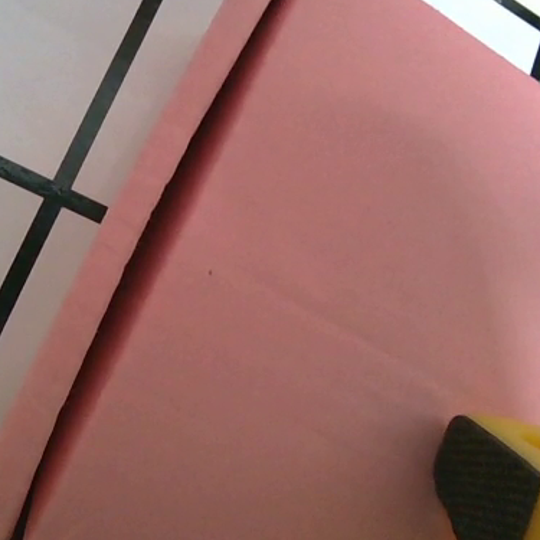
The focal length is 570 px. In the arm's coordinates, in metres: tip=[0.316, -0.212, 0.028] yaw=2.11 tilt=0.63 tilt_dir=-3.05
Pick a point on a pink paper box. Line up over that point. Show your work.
Pink paper box: at (392, 242)
Spot straight below the gripper: (204, 439)
Offset right in the picture ≈ 0.029 m
Offset up in the picture ≈ 0.033 m
Picture right, in the arm's axes = (cos(yaw), sin(yaw)) = (cos(2.11), sin(2.11)) = (-0.513, 0.858)
Picture up, in the arm's axes = (-sin(yaw), cos(yaw)) = (-0.858, -0.513)
Move = offset right * picture right + offset up * picture up = 0.029 * (-0.513, 0.858) + 0.033 * (-0.858, -0.513) = (-0.043, 0.008) m
Target = tip + move = (0.316, -0.212) + (-0.043, 0.008) = (0.273, -0.204) m
Length of the move = sqrt((-0.043)^2 + 0.008^2) = 0.044 m
Lined up already (within 0.02 m)? 0.044 >= 0.02, so no
